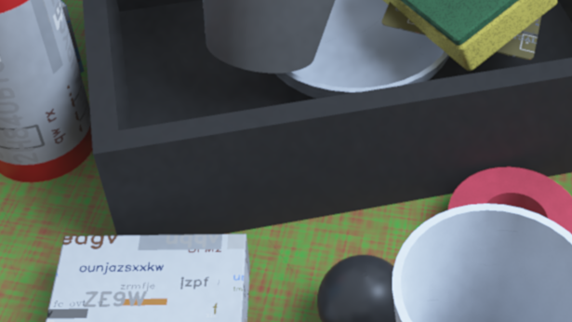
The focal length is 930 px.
Q1. Could you estimate how far the spot at 268,168 is from the camera? Give it in inches.
A1. 17.6 inches

Q2. camera-to-spot at 495,152 minus camera-to-ball located at 358,301? Give it in inches.
A2. 2.7 inches

Q3. What distance is there between the box located at 147,313 and the ball located at 358,301? Give it in inches.
A3. 3.7 inches

